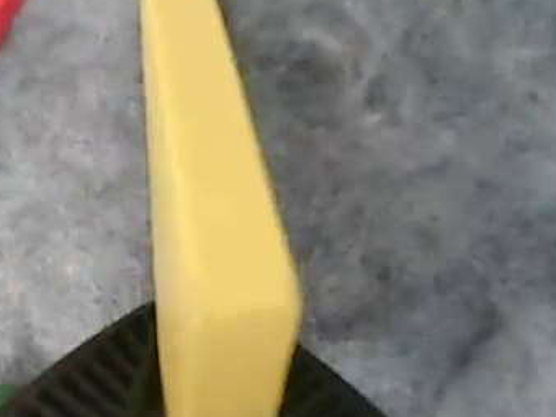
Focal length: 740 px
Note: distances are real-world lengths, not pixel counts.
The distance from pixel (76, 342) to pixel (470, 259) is 0.064 m.
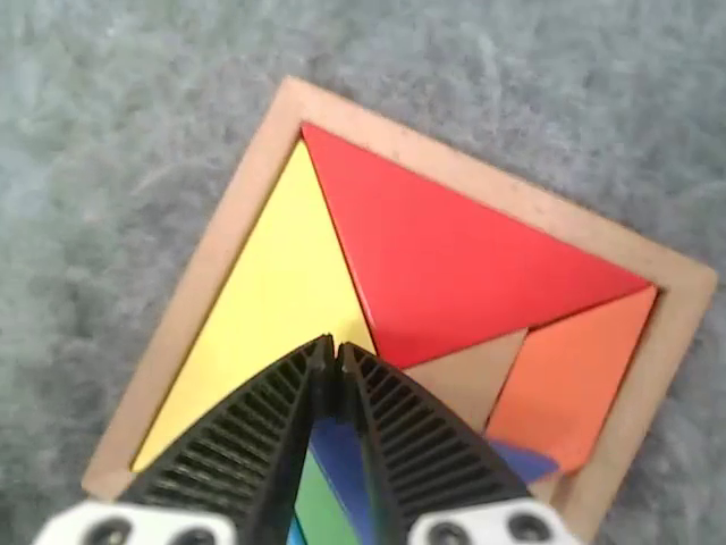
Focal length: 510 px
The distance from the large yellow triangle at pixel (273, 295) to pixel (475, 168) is 0.062 m.
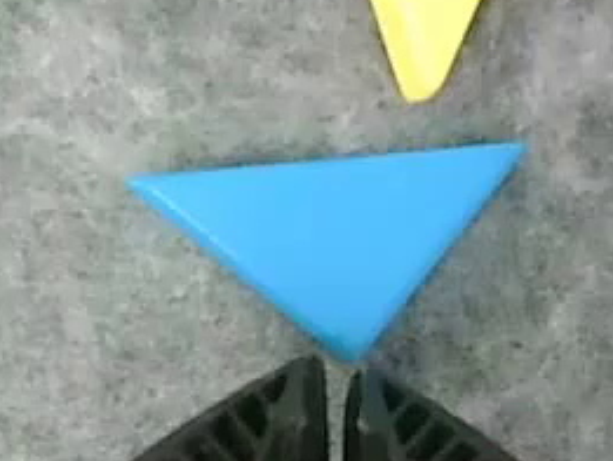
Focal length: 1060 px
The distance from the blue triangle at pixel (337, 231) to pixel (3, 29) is 0.046 m.
